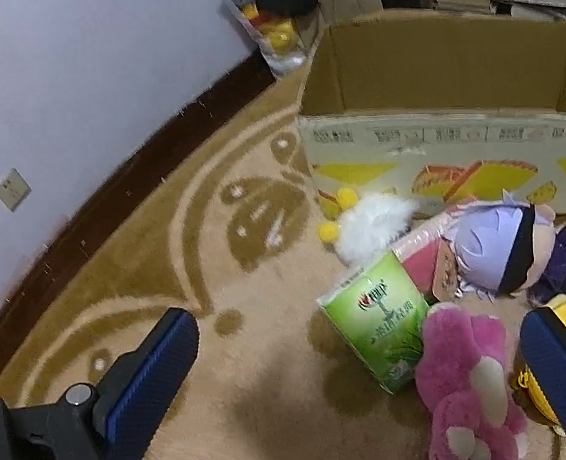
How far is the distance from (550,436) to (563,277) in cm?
10.6

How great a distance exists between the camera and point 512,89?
1.022ft

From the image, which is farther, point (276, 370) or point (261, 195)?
point (261, 195)

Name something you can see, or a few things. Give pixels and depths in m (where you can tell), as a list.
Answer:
- purple-haired doll (495, 248): 0.202 m
- purple wall (24, 43)
- green tissue pack (377, 316): 0.207 m
- white fluffy plush (372, 224): 0.259 m
- open cardboard box (465, 143): 0.216 m
- pink plush bear (467, 404): 0.162 m

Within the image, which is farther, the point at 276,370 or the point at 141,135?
the point at 141,135

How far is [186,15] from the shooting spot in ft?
3.42

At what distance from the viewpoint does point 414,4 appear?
105.6cm

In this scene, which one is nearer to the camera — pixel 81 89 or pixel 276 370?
pixel 276 370

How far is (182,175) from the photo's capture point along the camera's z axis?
426 mm

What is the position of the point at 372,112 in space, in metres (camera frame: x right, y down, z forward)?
(0.091, -0.123, 0.377)

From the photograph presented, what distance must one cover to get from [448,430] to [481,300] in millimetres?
118

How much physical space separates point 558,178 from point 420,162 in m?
0.11

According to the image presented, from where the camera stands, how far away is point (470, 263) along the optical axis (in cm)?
21.7

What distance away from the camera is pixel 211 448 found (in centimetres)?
22.9

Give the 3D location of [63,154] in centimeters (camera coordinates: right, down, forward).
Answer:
(-63.5, -19.5, 94.3)

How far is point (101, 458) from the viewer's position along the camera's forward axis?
0.185ft

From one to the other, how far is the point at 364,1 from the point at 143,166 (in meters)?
0.87

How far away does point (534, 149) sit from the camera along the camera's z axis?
0.674 feet
